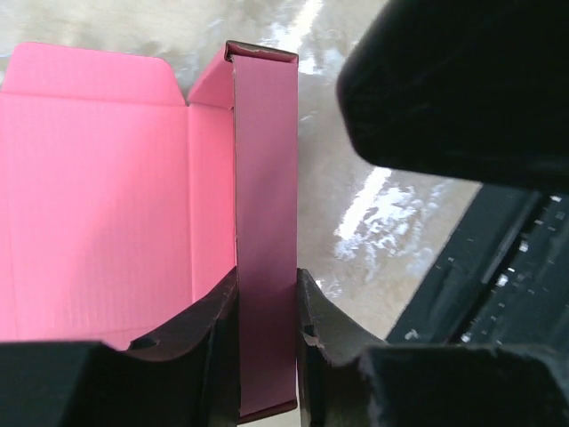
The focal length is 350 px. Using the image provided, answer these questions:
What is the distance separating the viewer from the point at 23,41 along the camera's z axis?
194 mm

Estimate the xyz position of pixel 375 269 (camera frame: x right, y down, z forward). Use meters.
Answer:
(0.052, 0.032, 0.211)

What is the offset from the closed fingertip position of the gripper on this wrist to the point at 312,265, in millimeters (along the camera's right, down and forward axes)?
(22, 5, 63)

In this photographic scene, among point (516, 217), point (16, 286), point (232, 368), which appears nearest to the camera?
point (232, 368)

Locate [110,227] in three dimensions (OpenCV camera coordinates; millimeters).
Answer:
(-87, 5, 167)

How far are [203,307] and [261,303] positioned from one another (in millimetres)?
24

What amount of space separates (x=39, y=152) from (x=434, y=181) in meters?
0.21

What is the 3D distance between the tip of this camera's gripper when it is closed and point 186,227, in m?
0.06

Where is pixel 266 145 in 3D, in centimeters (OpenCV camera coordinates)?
(-0.8, -2.3, 11.0)

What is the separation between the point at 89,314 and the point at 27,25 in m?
0.17

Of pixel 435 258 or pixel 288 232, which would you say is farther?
pixel 435 258

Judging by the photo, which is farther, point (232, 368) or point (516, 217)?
point (516, 217)

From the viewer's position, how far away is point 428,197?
20.7 cm

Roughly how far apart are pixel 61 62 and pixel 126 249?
90mm

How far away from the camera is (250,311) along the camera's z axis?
0.11 metres

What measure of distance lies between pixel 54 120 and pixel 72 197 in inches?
1.40

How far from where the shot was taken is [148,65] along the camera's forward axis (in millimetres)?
165

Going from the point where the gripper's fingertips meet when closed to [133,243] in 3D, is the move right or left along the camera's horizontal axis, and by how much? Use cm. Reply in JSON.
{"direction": "left", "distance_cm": 6.9}

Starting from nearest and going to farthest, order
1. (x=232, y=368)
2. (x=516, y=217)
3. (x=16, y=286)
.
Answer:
(x=232, y=368) → (x=16, y=286) → (x=516, y=217)

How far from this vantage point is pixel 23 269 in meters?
0.16

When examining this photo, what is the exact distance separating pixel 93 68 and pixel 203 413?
15.6cm

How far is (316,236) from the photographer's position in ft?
0.68

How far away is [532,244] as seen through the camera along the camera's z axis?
20.8 centimetres

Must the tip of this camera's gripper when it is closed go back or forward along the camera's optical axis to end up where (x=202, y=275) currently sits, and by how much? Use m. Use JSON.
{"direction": "forward", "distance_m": 0.031}

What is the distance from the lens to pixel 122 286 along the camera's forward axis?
0.556 ft

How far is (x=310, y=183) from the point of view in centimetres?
20.5

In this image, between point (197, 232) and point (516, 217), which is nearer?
point (197, 232)
